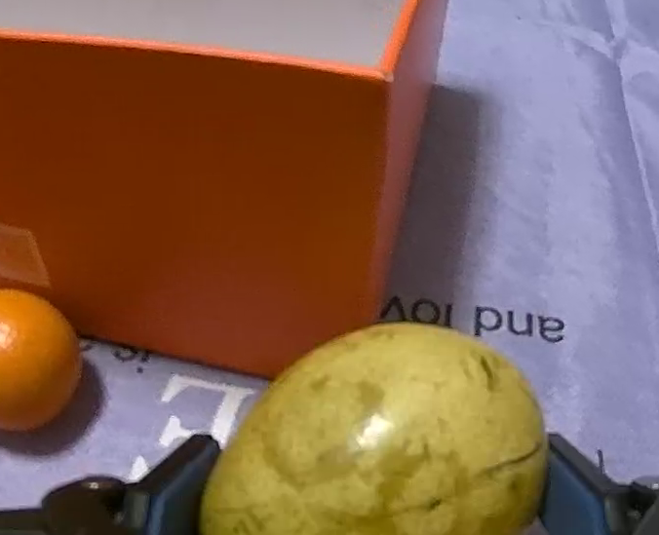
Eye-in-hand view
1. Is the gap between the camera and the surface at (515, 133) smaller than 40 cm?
Yes
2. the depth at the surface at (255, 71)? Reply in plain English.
Seen from the camera, the surface at (255, 71) lies at a depth of 13.5 cm.
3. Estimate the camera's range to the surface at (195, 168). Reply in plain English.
The camera sees the surface at (195, 168) at a depth of 15.5 cm.
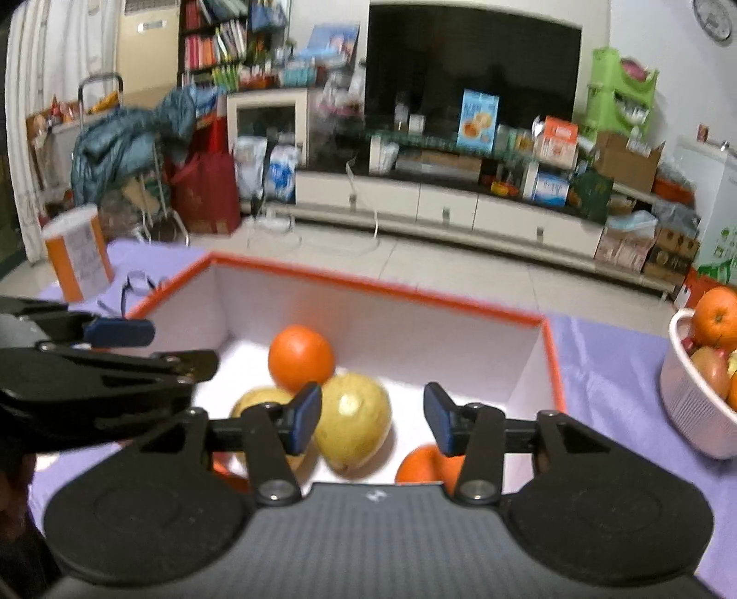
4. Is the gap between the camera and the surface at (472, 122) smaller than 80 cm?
No
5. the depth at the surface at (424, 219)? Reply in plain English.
Seen from the camera, the surface at (424, 219) lies at a depth of 141.8 cm.
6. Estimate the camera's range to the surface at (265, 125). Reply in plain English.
The camera sees the surface at (265, 125) at a depth of 153.2 cm.
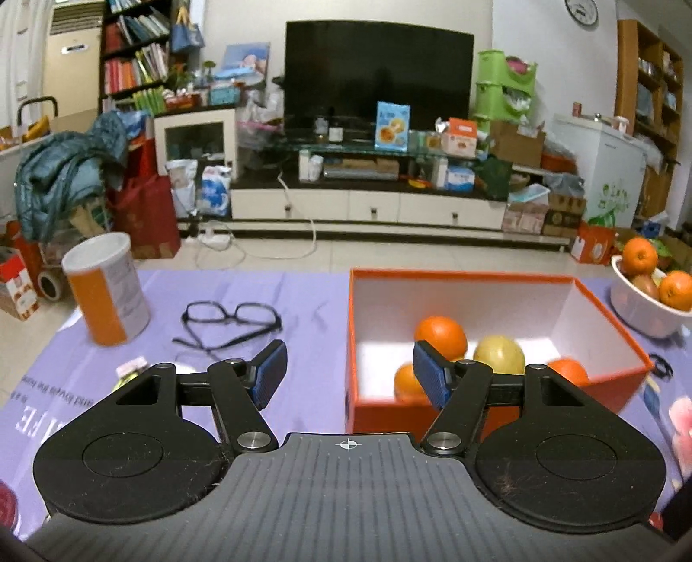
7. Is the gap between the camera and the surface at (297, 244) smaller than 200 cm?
Yes
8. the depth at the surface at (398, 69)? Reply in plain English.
Seen from the camera, the surface at (398, 69) lies at a depth of 145.6 cm.
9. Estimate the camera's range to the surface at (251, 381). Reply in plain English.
The camera sees the surface at (251, 381) at a depth of 9.8 cm.
